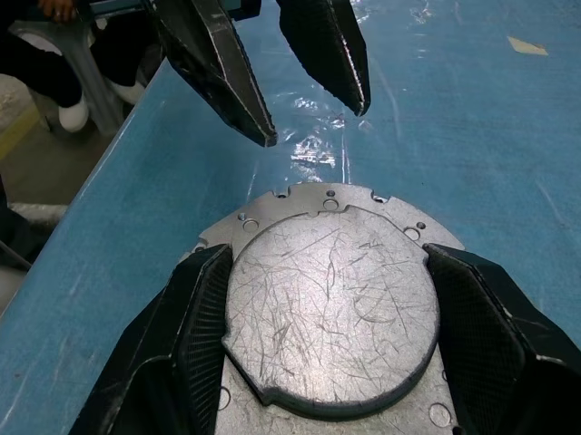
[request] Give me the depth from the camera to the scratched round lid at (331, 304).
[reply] About 8.5 cm.
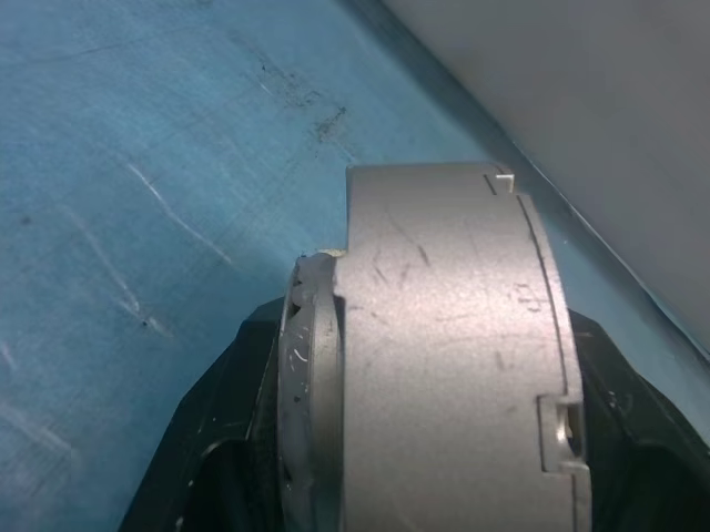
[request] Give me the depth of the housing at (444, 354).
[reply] About 6.1 cm.
